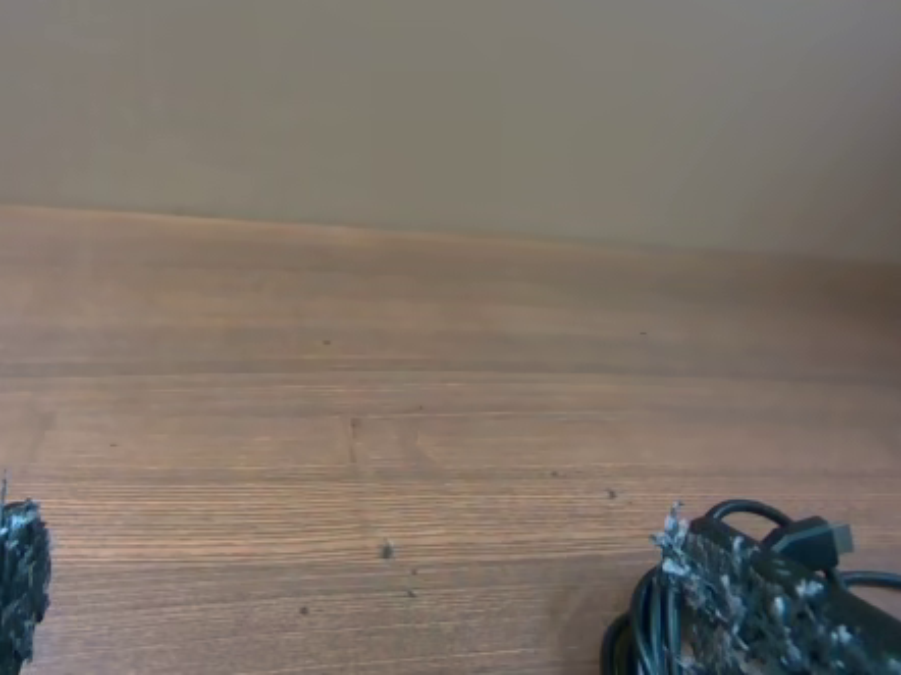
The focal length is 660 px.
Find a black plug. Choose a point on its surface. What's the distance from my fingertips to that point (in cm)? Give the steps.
Where the fingertips would meet: pixel (365, 543), depth: about 9.5 cm
Black plug: pixel (812, 541), depth: about 27.2 cm
Ahead = object depth - fingertip depth = 27.2 - 9.5 = 17.7 cm
Right of the fingertips: about 18.4 cm
Down from the fingertips: about 6.3 cm
Total distance = sqrt(ahead^2 + right^2 + down^2) = sqrt(17.7^2 + 18.4^2 + 6.3^2) = 26.3 cm
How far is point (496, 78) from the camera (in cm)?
58.5
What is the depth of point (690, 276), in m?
0.646
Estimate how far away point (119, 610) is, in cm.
26.6
